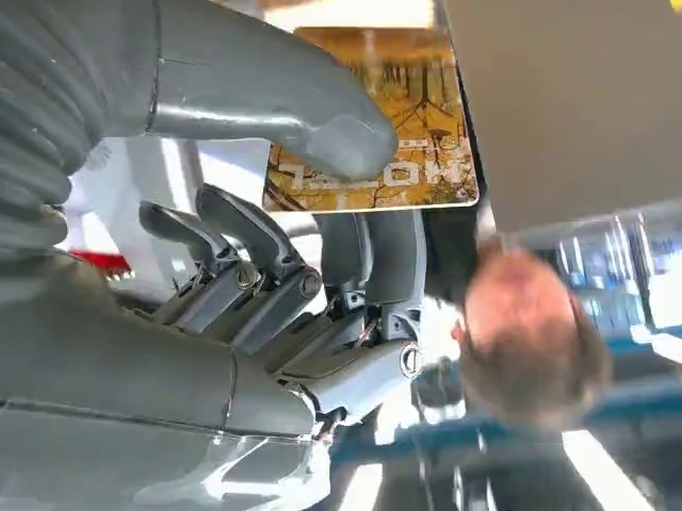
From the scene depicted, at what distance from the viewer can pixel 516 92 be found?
30.3 centimetres

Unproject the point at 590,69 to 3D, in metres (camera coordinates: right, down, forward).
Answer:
(0.167, -0.125, 0.294)

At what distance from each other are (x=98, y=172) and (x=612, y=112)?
4.152ft

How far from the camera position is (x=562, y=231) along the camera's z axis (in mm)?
278

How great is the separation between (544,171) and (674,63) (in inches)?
4.50

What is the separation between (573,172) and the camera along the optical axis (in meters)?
0.282

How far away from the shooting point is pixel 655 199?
0.267m

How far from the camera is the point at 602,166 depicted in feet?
0.915

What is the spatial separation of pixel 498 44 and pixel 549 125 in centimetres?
7.1

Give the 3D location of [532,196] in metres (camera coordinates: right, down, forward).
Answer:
(0.122, -0.038, 0.285)

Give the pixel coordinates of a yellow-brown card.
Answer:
[426,111]

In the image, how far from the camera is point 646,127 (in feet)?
0.913

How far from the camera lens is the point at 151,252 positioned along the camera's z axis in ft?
3.964

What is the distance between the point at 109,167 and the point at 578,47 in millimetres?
1215

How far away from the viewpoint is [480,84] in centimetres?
31.0
